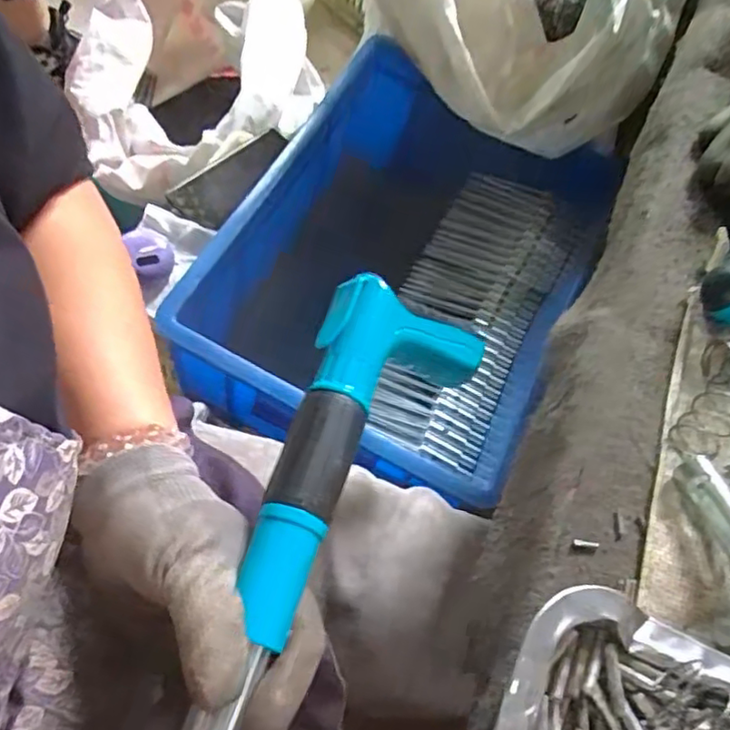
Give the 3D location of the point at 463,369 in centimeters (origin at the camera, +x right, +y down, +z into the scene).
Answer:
(5.9, 0.5, 38.8)

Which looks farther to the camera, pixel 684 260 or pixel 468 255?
pixel 468 255

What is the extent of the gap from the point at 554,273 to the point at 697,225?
0.254 meters

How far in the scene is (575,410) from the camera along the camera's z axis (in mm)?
330

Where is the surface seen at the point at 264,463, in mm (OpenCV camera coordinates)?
(-67, 67, 411)

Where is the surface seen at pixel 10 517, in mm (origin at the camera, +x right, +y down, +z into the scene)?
(-116, 51, 198)

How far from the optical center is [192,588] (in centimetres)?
23.9

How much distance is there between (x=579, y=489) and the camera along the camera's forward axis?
1.001 ft

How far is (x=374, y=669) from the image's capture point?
0.378 meters

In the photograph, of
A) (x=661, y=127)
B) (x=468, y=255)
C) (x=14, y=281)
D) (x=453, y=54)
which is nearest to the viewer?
(x=14, y=281)

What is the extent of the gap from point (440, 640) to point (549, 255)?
426 mm

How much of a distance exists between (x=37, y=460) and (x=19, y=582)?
4.1 cm

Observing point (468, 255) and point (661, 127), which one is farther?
point (468, 255)

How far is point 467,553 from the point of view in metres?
0.390

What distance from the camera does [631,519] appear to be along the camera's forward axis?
11.92 inches

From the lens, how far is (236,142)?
757 mm

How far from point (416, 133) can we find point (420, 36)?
9.9 centimetres

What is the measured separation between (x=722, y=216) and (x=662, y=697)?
0.929 feet

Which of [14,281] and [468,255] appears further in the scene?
[468,255]

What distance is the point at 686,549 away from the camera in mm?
299

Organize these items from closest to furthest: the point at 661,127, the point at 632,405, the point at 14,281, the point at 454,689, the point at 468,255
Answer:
the point at 14,281, the point at 632,405, the point at 454,689, the point at 661,127, the point at 468,255

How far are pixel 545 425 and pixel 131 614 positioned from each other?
23.5 cm

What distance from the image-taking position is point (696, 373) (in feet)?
1.145
